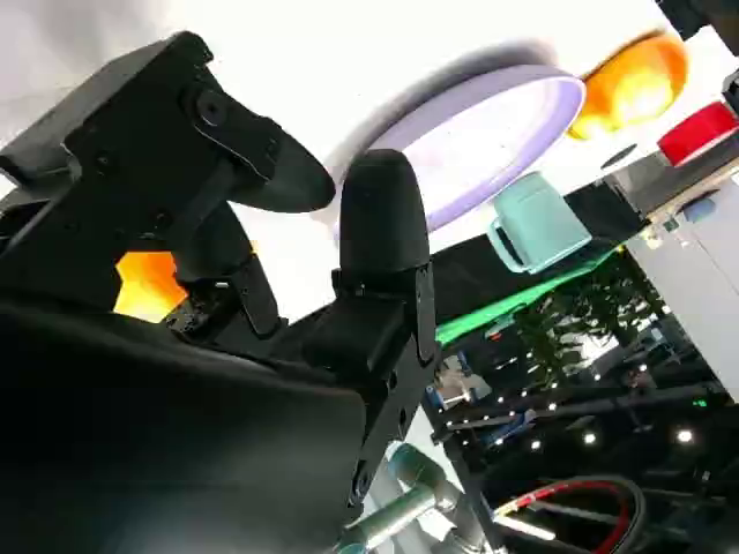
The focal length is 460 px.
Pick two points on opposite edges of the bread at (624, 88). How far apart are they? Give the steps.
Physical span ≈ 5.7 cm
Opposite edges: (609, 58), (643, 124)
Apparent span = √((643 − 609)² + (124 − 58)²) = 74 px
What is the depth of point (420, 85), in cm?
23.4
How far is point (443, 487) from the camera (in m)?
1.384
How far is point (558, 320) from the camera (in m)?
3.969
